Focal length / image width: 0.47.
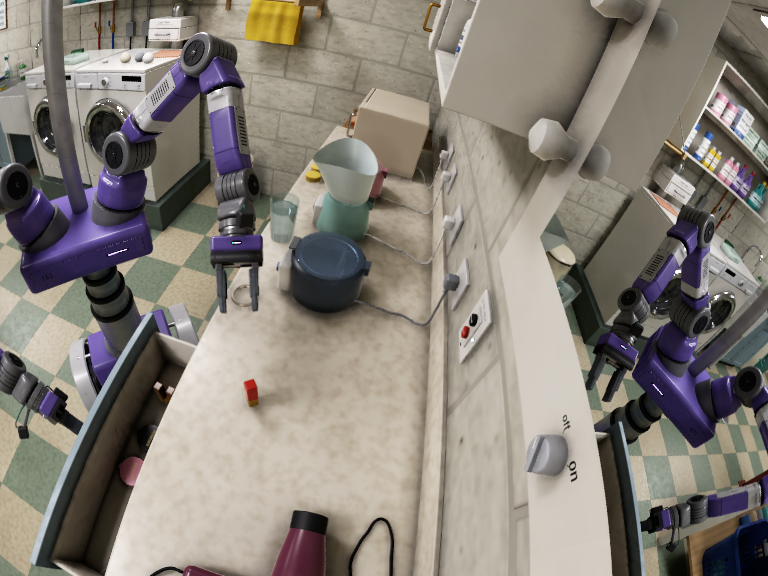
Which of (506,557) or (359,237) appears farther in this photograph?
(359,237)

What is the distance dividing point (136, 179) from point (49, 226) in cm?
26.3

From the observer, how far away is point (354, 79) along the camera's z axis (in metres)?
1.900

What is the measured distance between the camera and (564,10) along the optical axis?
27.2 cm

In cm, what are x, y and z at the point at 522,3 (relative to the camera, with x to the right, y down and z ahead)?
(14.7, -30.3, 27.8)

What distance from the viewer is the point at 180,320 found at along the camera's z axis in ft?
4.028

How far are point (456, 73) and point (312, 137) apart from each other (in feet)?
6.786

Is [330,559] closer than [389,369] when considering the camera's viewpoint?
Yes

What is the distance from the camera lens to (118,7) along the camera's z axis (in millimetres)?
1477

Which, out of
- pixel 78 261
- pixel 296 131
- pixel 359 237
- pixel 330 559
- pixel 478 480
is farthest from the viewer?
pixel 296 131

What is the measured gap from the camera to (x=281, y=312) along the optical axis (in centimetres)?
79.3

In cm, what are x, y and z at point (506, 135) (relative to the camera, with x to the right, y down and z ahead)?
(25.7, -32.0, 67.7)

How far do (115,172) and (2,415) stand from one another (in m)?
1.469

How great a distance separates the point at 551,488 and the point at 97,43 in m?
3.379

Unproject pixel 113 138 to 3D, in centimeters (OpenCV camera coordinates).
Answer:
(-63.3, -35.0, 62.2)

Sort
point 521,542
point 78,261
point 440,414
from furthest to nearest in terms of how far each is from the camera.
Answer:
1. point 78,261
2. point 440,414
3. point 521,542

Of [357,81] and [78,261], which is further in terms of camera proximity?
[357,81]

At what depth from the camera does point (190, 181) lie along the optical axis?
2.163 m

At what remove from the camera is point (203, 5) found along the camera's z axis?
61.40 inches

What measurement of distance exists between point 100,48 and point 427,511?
328.3 centimetres

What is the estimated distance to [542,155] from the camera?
34.0 cm

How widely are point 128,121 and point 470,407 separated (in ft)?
3.015

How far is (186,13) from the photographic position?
5.204ft
